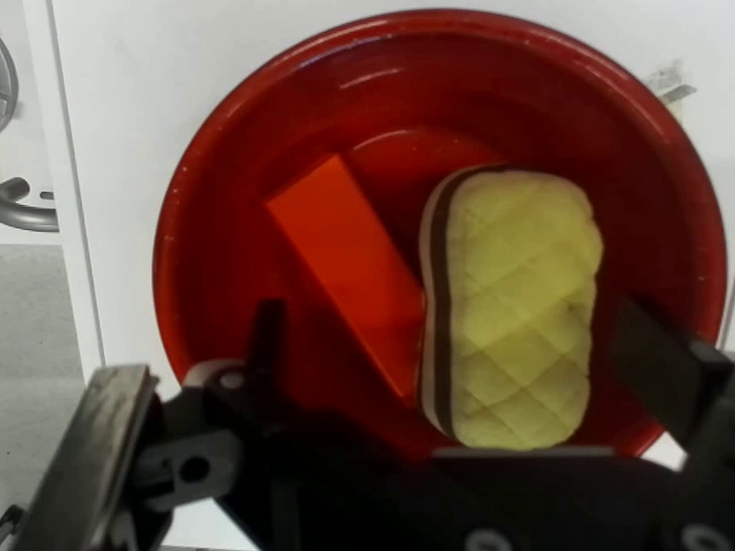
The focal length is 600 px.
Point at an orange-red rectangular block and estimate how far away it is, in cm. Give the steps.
Pixel: (346, 267)
Edges: (335, 306), (404, 261)
Span in the image = √((404 - 335)² + (306 - 261)²) = 82 px
Actual span ≈ 2.8 cm
Distance = focal length · actual span / span in the image = 600 · 2.8 / 82 = 20.5 cm
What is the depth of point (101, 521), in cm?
8.0
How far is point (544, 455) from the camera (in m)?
0.096
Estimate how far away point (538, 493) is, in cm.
8.8
